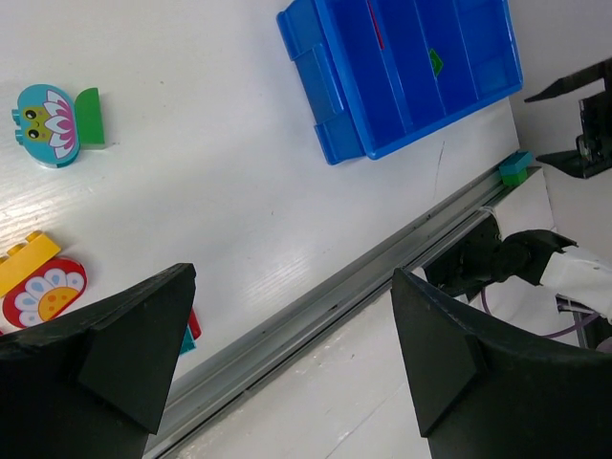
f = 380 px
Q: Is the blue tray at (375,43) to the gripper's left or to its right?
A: Hmm, right.
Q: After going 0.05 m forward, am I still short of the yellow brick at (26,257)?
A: yes
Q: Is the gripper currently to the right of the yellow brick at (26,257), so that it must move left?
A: yes
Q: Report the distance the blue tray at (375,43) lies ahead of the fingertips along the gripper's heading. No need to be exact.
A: About 38 cm along the axis.
